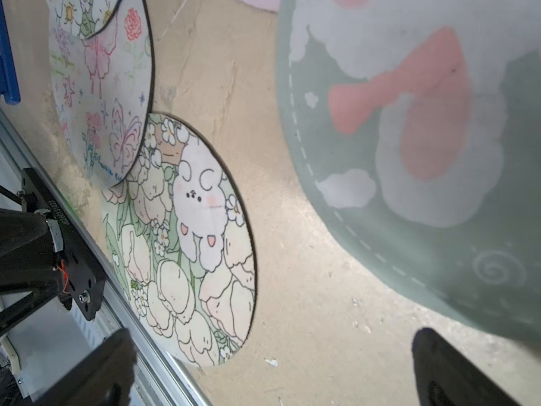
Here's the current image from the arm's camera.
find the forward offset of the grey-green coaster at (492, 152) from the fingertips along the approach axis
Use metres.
0.030
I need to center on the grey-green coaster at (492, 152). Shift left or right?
right
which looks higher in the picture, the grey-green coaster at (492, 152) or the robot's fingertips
the grey-green coaster at (492, 152)
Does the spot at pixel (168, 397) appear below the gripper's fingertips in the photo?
yes
